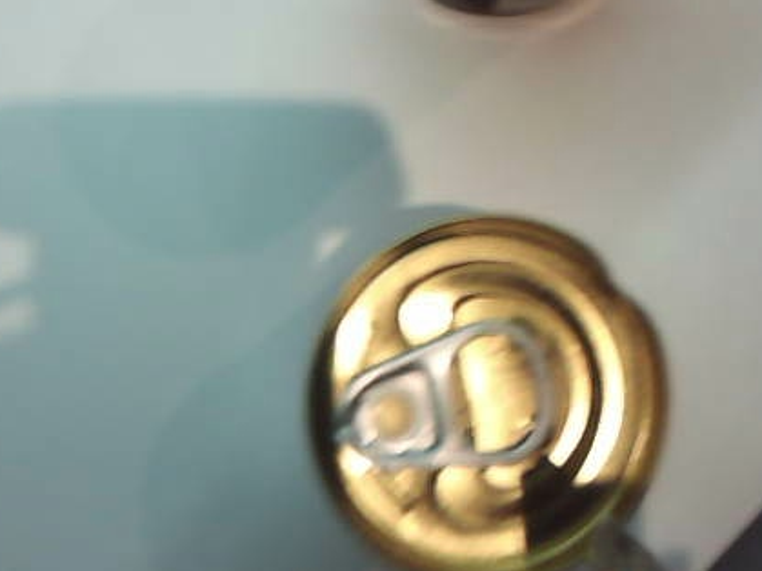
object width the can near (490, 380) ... 5.3 centimeters.
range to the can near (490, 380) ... 12.5 centimeters.
